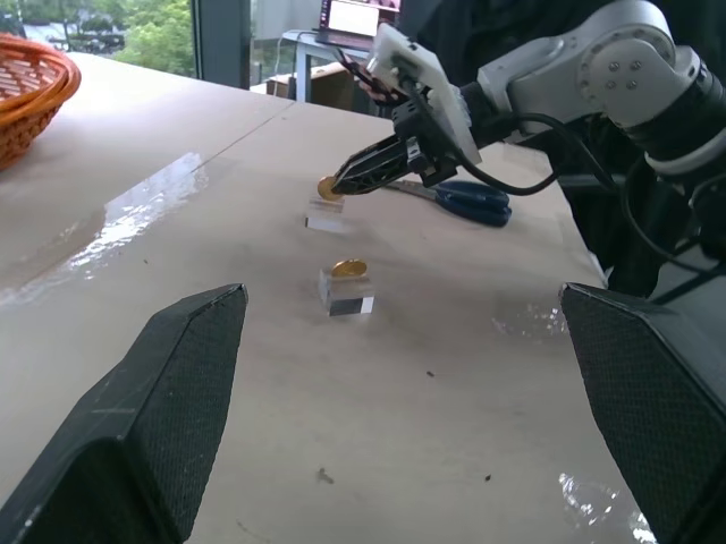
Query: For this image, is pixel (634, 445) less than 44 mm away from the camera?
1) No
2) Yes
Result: 1
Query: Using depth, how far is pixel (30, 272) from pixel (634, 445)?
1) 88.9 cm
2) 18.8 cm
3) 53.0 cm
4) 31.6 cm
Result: 4
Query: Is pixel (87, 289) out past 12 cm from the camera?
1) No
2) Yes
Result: 2
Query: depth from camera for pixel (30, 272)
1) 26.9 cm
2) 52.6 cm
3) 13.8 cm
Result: 1
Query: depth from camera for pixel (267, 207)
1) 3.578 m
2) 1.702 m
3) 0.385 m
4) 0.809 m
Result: 3
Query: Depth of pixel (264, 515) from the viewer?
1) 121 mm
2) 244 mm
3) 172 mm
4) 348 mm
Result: 3
